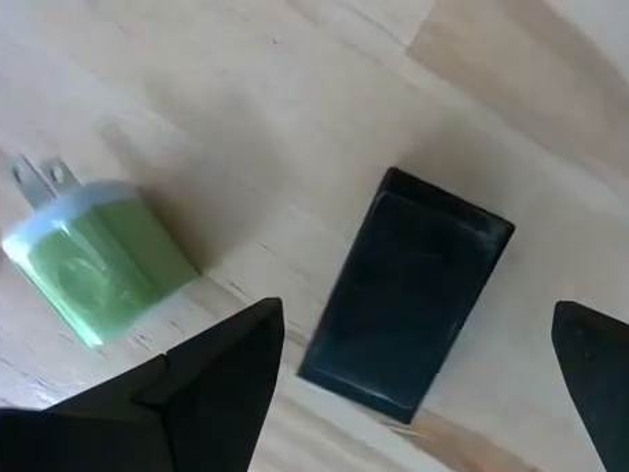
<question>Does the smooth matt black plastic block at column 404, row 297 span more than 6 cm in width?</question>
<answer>No.</answer>
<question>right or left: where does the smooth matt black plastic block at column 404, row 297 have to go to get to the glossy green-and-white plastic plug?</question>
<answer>Left.</answer>
